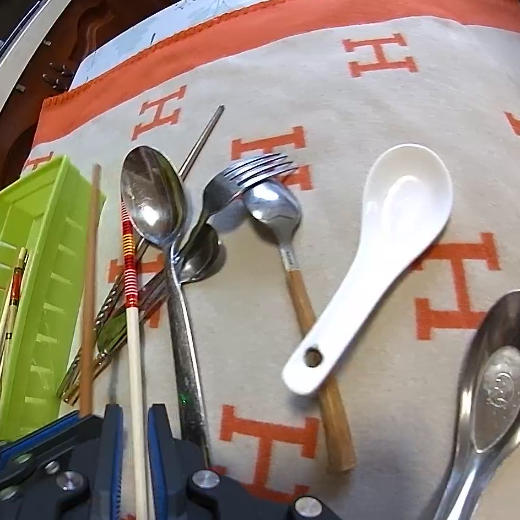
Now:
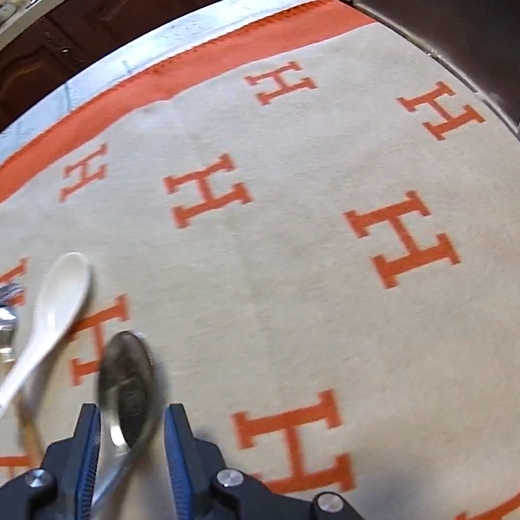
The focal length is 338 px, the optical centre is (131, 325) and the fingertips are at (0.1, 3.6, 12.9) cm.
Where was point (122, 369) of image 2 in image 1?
[510, 340]
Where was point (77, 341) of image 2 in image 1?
[426, 272]
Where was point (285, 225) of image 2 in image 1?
out of view
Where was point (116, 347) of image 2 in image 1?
[514, 309]
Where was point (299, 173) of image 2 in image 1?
out of view
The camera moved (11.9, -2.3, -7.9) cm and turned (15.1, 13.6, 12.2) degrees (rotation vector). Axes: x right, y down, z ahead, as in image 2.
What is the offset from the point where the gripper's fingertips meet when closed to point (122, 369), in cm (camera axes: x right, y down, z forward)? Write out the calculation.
Same point in image 1: (510, 340)
Lens distortion: too large to triangulate
Depth ≈ 16.7 cm
Right of the camera = (x - centre x) * depth / focal length = (122 - 131) * 16.7 / 338 = -0.4 cm
Down from the camera = (y - centre y) * depth / focal length = (369 - 325) * 16.7 / 338 = 2.2 cm
Offset = (right, down, depth) - fingertips = (-0.4, 2.2, 16.7) - (0.1, 3.6, 12.9) = (-0.5, -1.4, 3.8) cm
Between the fingers? no
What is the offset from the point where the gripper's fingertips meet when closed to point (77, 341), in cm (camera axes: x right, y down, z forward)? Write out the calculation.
Same point in image 1: (426, 272)
Lens distortion: too large to triangulate
Depth ≈ 20.0 cm
Right of the camera = (x - centre x) * depth / focal length = (77 - 131) * 20.0 / 338 = -3.2 cm
Down from the camera = (y - centre y) * depth / focal length = (341 - 325) * 20.0 / 338 = 0.9 cm
Offset = (right, down, depth) - fingertips = (-3.2, 0.9, 20.0) - (0.1, 3.6, 12.9) = (-3.3, -2.7, 7.1) cm
Between the fingers? no
